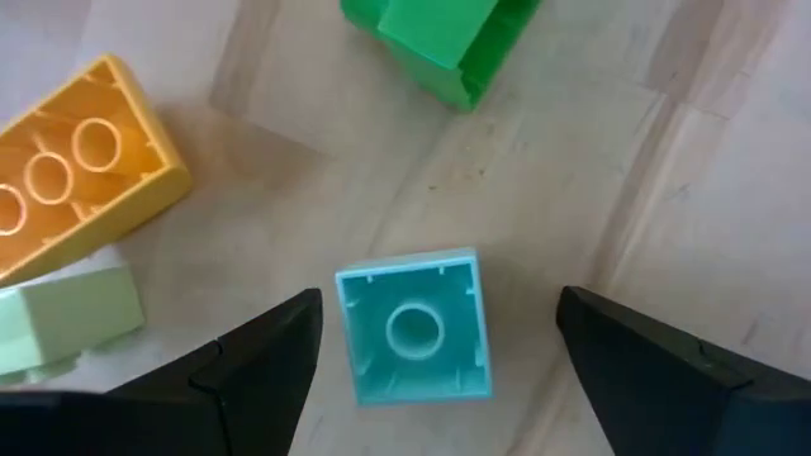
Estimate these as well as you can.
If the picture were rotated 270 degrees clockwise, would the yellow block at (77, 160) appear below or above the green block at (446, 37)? below
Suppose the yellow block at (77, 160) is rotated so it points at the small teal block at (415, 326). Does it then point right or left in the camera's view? right
